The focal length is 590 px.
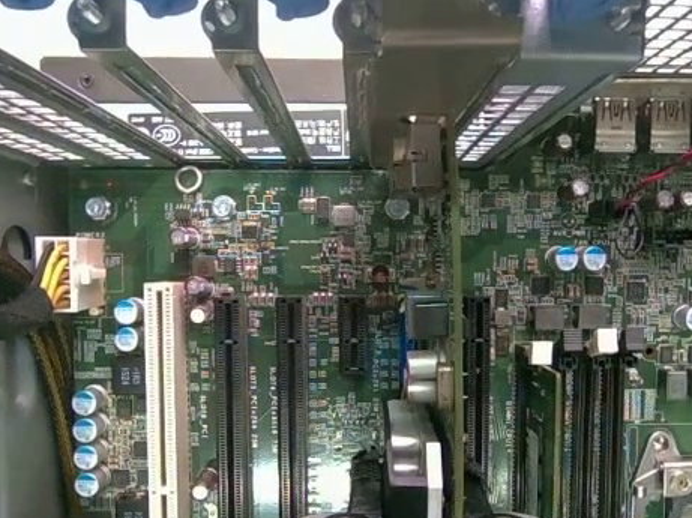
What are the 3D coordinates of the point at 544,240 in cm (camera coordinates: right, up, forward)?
(6.8, 0.6, 19.9)

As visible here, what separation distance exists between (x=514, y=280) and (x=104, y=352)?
0.14m

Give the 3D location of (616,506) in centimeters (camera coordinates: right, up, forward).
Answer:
(9.4, -8.6, 19.5)

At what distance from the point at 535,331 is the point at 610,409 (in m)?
0.04

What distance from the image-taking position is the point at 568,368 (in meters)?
0.19

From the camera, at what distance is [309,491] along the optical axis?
19.9cm

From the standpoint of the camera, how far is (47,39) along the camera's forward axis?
0.323 ft

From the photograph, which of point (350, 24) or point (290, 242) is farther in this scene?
point (290, 242)

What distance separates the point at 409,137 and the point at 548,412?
3.69 inches

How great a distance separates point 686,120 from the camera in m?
0.18

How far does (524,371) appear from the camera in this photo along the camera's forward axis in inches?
7.56

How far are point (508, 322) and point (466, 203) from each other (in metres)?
0.04

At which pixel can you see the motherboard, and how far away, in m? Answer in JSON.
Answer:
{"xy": [578, 227], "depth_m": 0.198}

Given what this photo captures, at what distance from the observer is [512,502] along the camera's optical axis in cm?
19.6

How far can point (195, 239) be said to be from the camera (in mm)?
200

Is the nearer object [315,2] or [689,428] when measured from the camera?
[315,2]

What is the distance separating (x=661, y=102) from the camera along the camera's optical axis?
18.1 centimetres

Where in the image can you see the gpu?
(418, 488)

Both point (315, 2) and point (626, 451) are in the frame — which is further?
point (626, 451)
